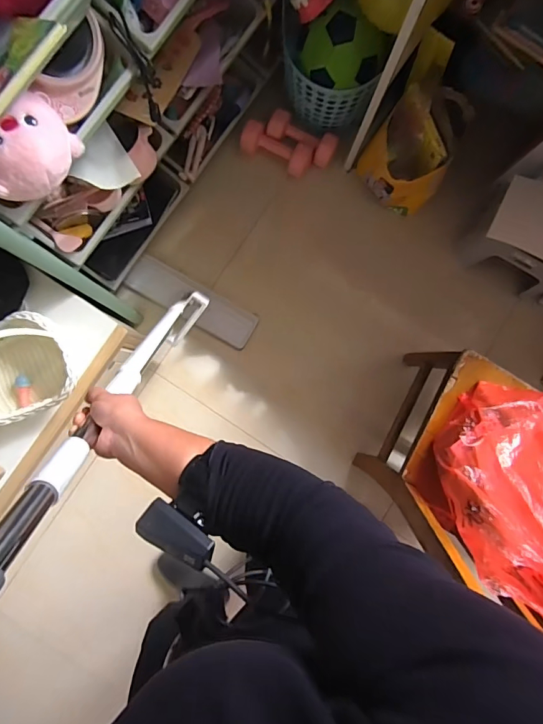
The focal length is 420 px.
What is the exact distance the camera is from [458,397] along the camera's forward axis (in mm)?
887

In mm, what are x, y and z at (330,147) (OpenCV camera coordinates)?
(176, -639, 1262)

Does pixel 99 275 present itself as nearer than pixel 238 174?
Yes

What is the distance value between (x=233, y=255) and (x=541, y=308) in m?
0.948

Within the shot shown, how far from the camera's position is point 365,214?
1.311 m

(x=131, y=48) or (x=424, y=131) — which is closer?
(x=131, y=48)

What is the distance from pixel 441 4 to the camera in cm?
94.6

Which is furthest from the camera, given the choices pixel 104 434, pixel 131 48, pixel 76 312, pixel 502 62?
pixel 502 62

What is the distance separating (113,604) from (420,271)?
1.332 meters

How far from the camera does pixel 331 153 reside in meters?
1.270

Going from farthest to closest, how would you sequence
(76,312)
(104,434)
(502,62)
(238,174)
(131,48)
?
1. (238,174)
2. (502,62)
3. (76,312)
4. (131,48)
5. (104,434)

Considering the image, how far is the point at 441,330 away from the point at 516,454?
61.9 centimetres

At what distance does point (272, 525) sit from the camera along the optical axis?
1.145 feet

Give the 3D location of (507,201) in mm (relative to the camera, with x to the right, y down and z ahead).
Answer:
(616, -419, 1104)

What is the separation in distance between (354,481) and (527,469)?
604 mm

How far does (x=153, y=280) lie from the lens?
1249mm

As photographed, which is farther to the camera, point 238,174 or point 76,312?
point 238,174

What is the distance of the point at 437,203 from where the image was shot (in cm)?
126.3

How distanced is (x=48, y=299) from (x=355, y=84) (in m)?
0.903

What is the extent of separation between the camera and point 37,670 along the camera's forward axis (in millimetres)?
1101

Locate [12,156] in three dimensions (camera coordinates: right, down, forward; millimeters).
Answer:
(-373, -295, 608)

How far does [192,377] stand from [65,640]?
2.564ft

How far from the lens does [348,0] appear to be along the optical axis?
3.224 ft
